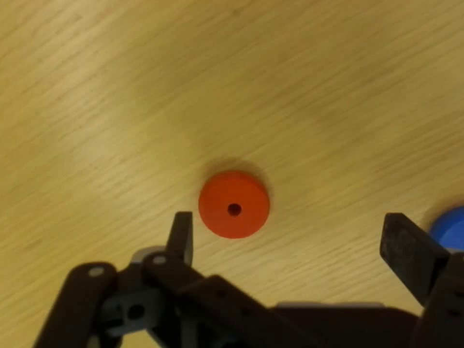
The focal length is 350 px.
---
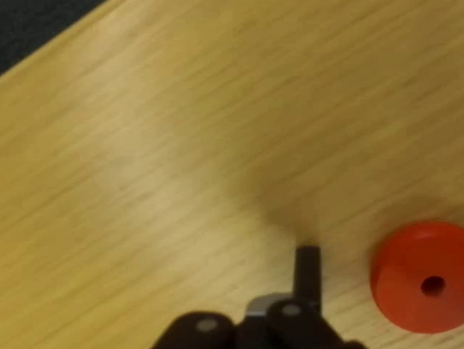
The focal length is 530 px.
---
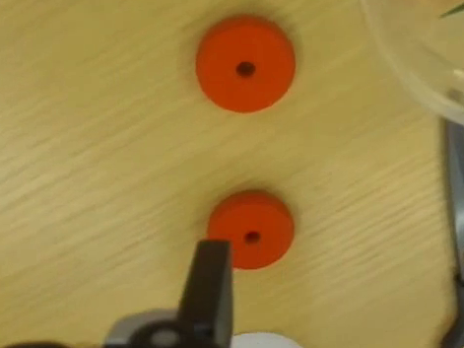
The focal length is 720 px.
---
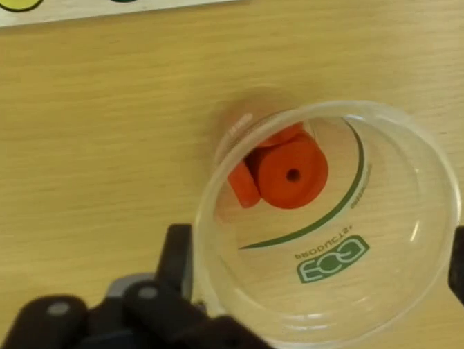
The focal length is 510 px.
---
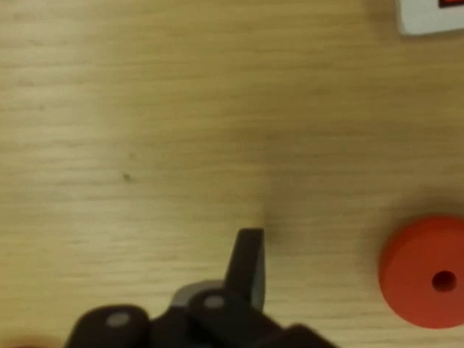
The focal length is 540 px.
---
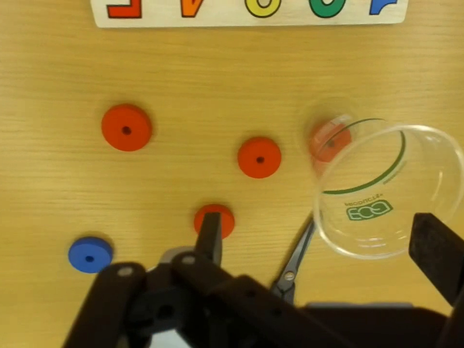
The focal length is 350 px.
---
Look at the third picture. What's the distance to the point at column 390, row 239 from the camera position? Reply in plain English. Looks like 32.7 centimeters.
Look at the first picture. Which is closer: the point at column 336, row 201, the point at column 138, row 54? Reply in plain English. Should be the point at column 138, row 54.
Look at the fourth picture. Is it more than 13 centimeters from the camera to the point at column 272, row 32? Yep.
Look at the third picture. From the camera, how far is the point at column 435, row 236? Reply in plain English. It's roughly 32.8 centimeters from the lens.
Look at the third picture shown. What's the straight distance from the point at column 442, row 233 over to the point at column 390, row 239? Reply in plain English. Best guess: 2.5 centimeters.
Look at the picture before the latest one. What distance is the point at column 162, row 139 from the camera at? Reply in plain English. Estimated at 16.1 centimeters.
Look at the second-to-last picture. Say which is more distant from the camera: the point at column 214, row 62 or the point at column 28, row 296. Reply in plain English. The point at column 28, row 296 is further.
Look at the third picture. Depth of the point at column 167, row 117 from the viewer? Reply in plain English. That's 28.7 centimeters.
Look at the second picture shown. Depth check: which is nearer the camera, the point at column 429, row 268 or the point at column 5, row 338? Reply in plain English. That's the point at column 429, row 268.
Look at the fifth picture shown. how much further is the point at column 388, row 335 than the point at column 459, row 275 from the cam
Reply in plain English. Around 2.4 centimeters deeper.
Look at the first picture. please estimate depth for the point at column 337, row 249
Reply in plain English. Close to 20.5 centimeters.
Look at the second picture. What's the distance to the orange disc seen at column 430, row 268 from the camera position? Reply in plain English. 14.9 centimeters or so.
